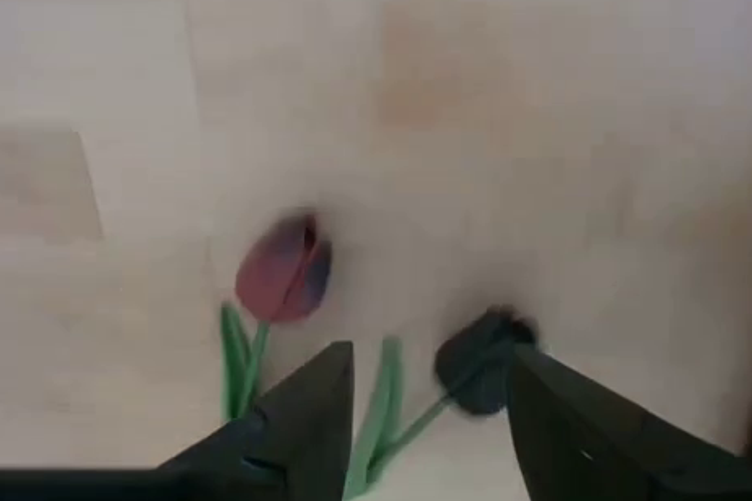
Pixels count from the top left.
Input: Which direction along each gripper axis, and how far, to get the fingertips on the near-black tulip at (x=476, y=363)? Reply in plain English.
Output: To get to the near-black tulip at (x=476, y=363): 25 mm to the right, 52 mm down and 87 mm forward.
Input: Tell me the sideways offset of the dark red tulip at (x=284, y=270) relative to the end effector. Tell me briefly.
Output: Just about 48 mm to the left.
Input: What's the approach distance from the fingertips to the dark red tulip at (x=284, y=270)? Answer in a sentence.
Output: It's 84 mm.
